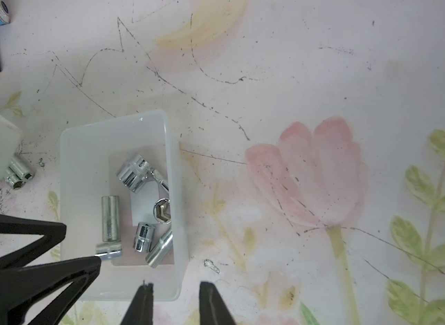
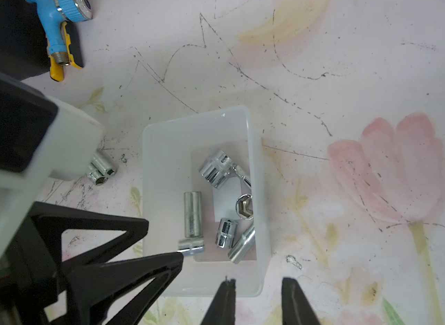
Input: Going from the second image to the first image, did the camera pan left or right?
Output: right
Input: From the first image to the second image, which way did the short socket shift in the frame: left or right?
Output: right
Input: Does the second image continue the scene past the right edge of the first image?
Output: no
